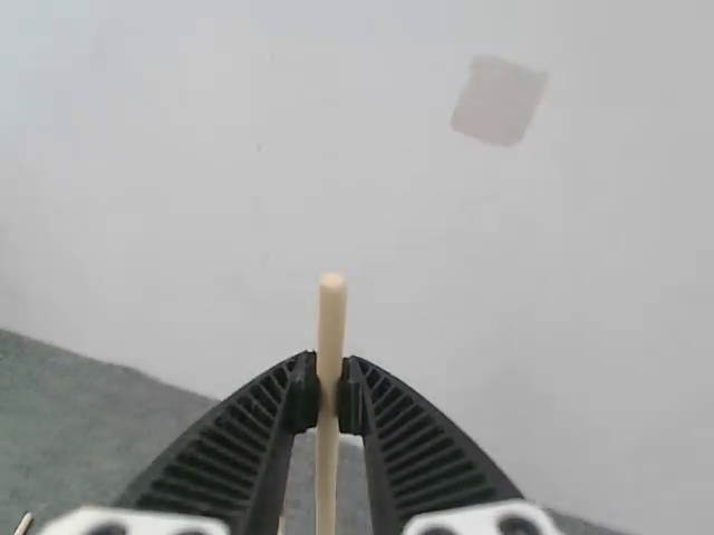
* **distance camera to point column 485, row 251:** 44 cm.
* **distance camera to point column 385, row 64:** 39 cm.
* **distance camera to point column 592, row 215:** 41 cm.
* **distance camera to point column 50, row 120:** 48 cm.
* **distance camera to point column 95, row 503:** 41 cm.
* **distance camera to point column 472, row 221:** 43 cm.
